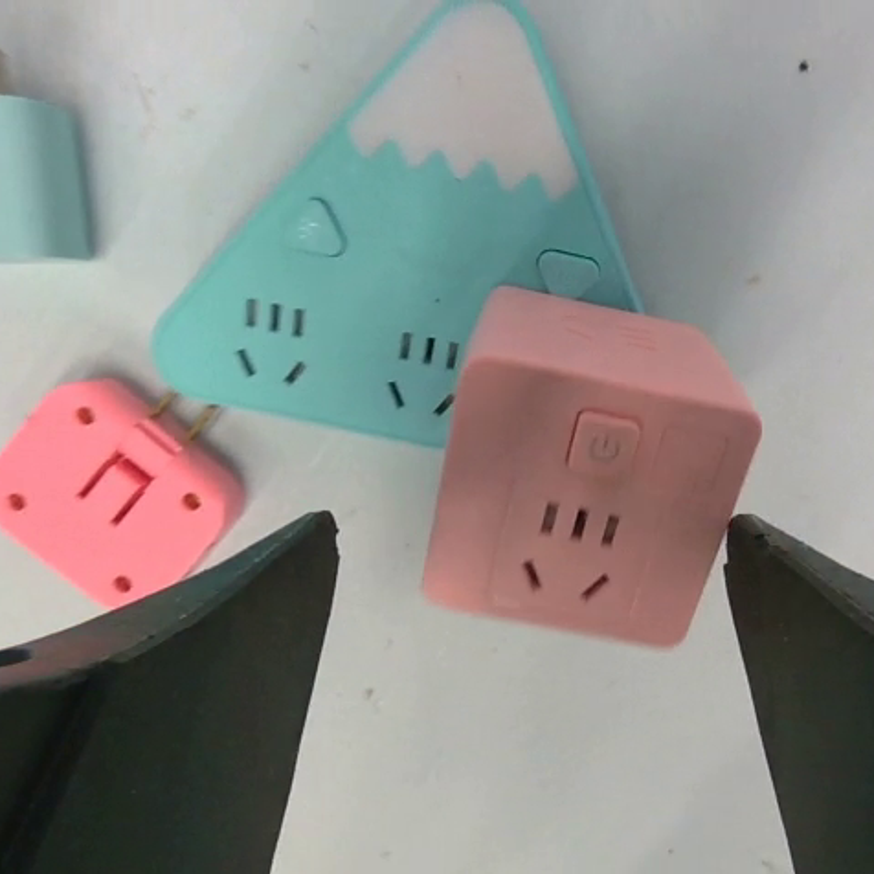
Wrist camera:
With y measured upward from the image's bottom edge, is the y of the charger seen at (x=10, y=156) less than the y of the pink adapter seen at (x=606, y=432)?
no
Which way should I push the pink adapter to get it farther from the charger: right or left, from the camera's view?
right
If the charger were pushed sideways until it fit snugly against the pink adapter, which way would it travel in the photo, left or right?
right
